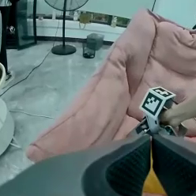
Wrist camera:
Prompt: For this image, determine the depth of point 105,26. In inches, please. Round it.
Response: 85 inches

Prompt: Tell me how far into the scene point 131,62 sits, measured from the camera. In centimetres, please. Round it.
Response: 46 centimetres

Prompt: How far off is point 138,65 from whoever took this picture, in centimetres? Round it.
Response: 47 centimetres

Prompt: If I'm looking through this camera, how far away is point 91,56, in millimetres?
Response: 1920 millimetres

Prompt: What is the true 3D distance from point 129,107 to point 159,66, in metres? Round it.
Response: 0.24 metres

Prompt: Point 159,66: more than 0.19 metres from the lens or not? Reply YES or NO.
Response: YES

